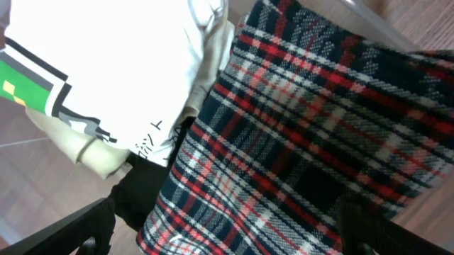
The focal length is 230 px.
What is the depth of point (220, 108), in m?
0.15
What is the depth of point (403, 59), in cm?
10.9
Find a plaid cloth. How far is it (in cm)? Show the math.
Pixel: (322, 130)
Edge pixels: (203, 108), (404, 206)
Span in pixels = sqrt((404 - 203)^2 + (206 - 108)^2) = 224 px
Actual span ≈ 12.6 cm
Depth = focal length * actual span / span in pixels = 230 * 12.6 / 224 = 12.9 cm
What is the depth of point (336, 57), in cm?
12.0
